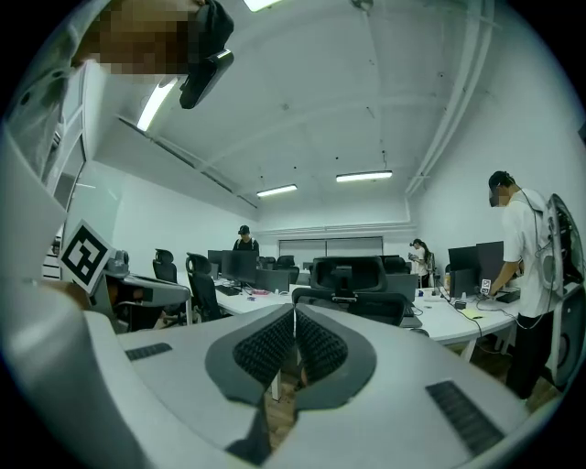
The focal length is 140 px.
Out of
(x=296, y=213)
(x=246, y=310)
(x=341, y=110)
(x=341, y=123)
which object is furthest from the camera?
(x=296, y=213)

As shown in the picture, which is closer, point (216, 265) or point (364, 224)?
point (216, 265)

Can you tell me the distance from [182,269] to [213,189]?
250.0 cm

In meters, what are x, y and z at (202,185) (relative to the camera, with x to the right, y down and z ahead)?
(-2.654, -1.439, 3.480)

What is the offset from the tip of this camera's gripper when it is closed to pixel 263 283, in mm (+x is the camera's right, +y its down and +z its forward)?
(-345, 504, 1408)

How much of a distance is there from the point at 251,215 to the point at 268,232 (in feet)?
3.56

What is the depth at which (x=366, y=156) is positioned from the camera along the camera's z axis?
9.180 ft

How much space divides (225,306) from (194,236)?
10.213ft

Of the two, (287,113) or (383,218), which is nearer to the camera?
(287,113)

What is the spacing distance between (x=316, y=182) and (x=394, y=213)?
2478mm

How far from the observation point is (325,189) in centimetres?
433.4

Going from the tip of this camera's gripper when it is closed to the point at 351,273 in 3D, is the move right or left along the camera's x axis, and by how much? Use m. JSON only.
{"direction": "right", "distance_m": 0.216}

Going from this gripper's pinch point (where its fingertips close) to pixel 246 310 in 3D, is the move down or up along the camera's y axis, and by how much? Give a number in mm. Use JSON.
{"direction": "down", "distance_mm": 507}

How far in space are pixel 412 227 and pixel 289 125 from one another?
4064 millimetres

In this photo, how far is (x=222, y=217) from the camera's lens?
4.03 m

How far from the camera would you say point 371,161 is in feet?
9.67

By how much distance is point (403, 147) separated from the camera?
2.25 meters

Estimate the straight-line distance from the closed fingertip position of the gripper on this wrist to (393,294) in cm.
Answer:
56.4

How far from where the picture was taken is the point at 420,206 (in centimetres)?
290.0

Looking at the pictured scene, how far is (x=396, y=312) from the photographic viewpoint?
0.45 m

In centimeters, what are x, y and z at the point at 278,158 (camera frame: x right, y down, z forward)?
(-37.7, -188.7, 317.2)

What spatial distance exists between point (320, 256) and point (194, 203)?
4161 mm

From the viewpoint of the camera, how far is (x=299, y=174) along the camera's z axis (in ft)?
12.15

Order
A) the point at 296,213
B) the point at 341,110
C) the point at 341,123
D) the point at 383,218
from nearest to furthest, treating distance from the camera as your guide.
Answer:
1. the point at 341,110
2. the point at 341,123
3. the point at 383,218
4. the point at 296,213

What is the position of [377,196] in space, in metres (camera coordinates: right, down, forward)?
(2.502, -1.148, 3.692)

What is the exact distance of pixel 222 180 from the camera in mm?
4026

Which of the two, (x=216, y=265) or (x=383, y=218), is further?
(x=383, y=218)
